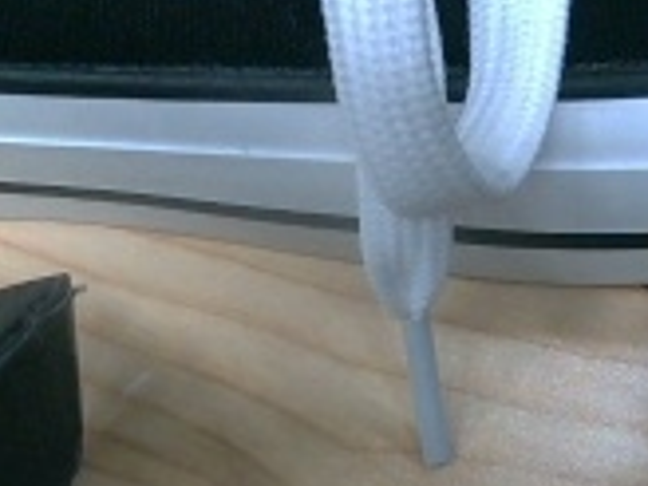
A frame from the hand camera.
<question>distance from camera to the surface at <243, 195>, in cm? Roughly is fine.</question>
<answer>approximately 10 cm</answer>
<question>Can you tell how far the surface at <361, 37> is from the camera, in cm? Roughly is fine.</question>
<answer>approximately 7 cm</answer>
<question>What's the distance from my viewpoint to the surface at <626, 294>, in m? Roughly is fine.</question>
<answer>approximately 0.11 m</answer>
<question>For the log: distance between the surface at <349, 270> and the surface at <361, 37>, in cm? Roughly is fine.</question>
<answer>approximately 5 cm</answer>
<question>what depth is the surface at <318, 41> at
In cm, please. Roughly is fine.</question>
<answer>approximately 9 cm</answer>
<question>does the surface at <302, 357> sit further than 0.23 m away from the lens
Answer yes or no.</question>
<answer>no</answer>
